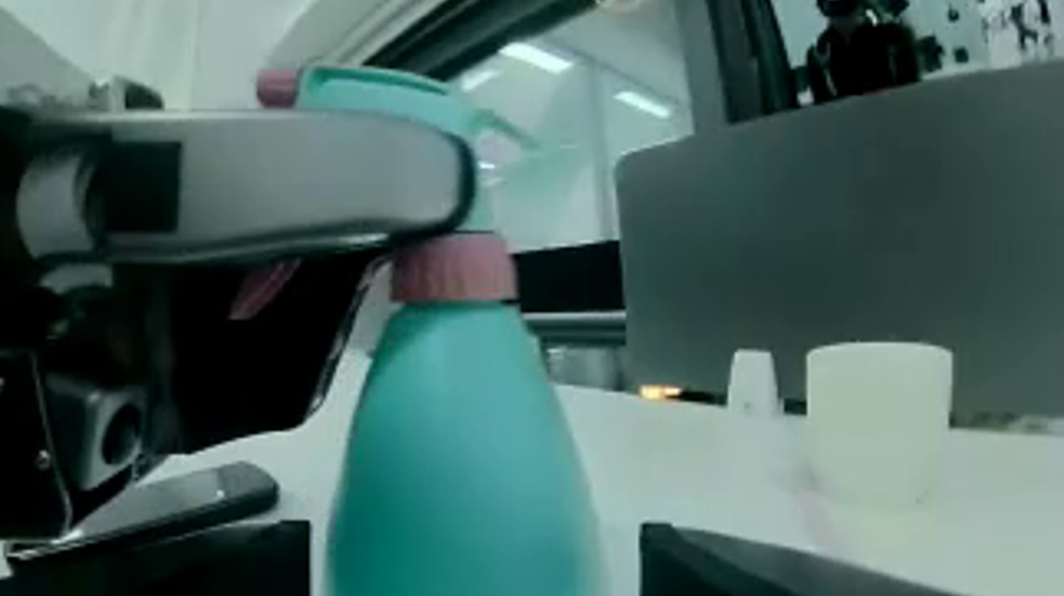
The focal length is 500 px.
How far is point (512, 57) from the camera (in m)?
1.600
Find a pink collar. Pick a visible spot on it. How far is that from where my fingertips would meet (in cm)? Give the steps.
Where the fingertips would meet: pixel (441, 517), depth: about 10.7 cm
Pink collar: pixel (459, 271), depth: about 10.5 cm
Forward = object depth - fingertip depth = 10.5 - 10.7 = -0.2 cm
Right of the fingertips: about 0.4 cm
Down from the fingertips: about -5.6 cm
Total distance = sqrt(forward^2 + right^2 + down^2) = sqrt((-0.2)^2 + 0.4^2 + (-5.6)^2) = 5.6 cm
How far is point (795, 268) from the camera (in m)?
0.361
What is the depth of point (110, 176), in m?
0.086
